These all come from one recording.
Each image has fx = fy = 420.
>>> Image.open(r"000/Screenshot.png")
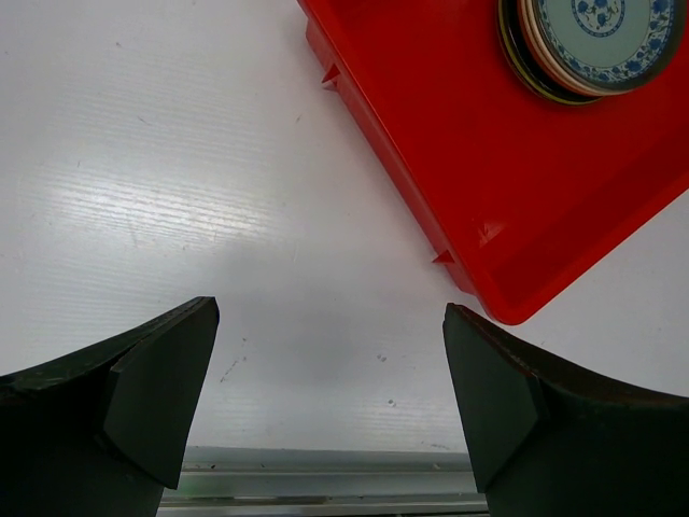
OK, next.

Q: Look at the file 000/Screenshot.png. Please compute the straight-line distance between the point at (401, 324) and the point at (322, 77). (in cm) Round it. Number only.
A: 22
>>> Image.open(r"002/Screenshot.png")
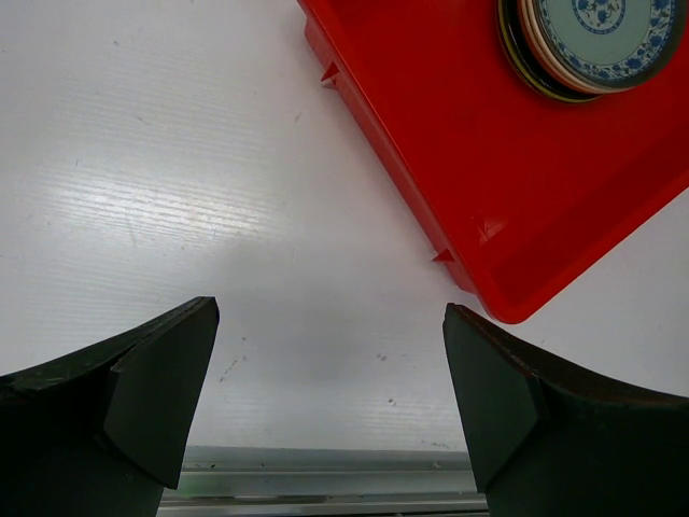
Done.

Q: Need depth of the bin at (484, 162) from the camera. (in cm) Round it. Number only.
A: 38
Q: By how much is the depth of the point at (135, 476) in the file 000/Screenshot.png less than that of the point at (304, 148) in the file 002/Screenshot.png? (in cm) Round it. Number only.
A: 25
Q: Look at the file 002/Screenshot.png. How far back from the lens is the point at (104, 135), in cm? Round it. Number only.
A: 30
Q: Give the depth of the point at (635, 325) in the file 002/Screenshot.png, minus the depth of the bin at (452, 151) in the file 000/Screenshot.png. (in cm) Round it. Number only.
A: 6
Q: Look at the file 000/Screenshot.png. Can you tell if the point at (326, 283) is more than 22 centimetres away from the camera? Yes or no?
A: yes
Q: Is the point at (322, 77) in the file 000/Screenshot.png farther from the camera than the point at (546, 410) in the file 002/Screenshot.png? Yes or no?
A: yes
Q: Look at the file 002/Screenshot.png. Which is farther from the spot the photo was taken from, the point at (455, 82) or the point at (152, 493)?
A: point at (455, 82)
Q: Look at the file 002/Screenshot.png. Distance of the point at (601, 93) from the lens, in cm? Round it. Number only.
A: 36
